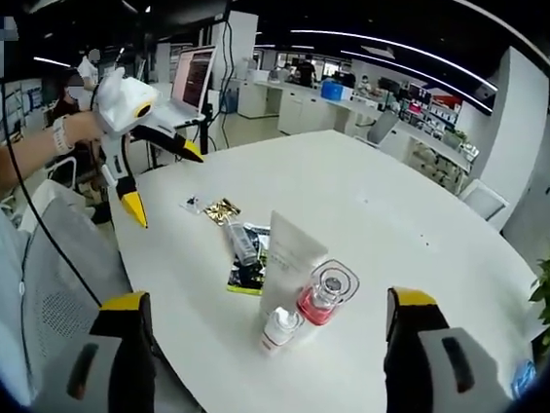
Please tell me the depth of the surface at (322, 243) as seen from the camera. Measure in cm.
about 41.3 cm

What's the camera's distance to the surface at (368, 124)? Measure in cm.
about 271.5 cm

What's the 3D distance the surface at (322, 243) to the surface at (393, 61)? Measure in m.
about 6.140 m

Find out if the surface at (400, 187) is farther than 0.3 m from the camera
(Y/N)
Y

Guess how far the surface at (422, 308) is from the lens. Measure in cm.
about 7.0 cm

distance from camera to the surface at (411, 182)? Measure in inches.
about 29.1 in

